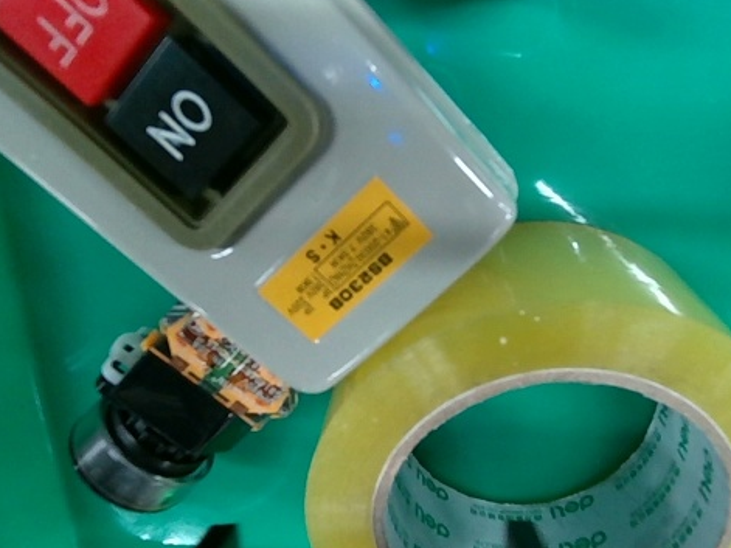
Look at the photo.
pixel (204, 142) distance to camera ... 3.7 in
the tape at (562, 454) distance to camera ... 6.9 in
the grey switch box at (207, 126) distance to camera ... 3.7 in
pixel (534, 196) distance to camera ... 5.8 in
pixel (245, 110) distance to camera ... 3.6 in
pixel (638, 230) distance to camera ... 5.8 in
